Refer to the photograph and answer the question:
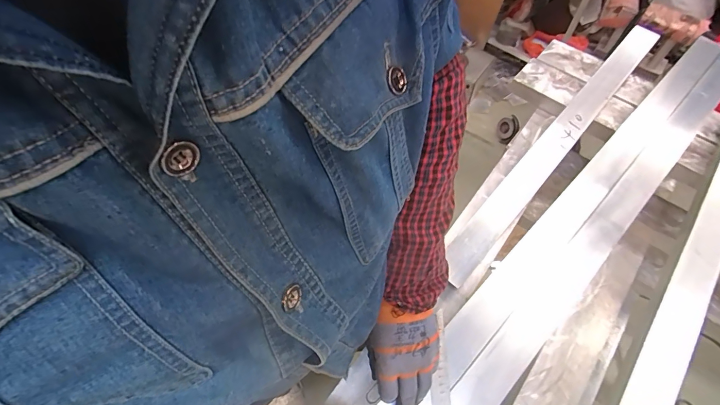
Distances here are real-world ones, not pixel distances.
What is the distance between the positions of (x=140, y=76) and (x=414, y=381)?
43.8 centimetres

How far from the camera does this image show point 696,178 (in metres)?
0.703

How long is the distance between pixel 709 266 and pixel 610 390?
832mm

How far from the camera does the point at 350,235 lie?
0.272m

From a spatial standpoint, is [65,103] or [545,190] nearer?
[65,103]

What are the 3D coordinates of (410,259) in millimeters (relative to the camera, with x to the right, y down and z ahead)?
(61, 69, 440)

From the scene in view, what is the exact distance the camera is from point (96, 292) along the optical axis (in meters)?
0.175

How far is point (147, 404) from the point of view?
0.247m

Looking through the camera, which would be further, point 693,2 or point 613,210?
point 693,2

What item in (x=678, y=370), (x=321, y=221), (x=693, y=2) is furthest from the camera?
(x=693, y=2)

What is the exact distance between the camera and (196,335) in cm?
20.2

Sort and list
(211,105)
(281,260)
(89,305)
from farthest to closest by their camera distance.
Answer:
1. (281,260)
2. (89,305)
3. (211,105)

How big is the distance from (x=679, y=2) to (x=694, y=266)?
215.3 cm

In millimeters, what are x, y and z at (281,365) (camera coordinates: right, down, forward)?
(-49, 103, 239)

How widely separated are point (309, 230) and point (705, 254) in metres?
0.685

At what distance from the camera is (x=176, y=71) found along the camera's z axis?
0.420 feet

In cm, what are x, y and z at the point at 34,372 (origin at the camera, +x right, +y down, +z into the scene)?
(-13.7, 7.2, 16.8)

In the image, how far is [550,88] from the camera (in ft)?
2.779

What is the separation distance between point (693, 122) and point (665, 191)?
0.170 m

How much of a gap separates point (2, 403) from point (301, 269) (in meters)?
0.139

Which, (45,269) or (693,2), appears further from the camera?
(693,2)

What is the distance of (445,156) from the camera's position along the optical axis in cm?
39.1

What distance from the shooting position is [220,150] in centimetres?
17.7
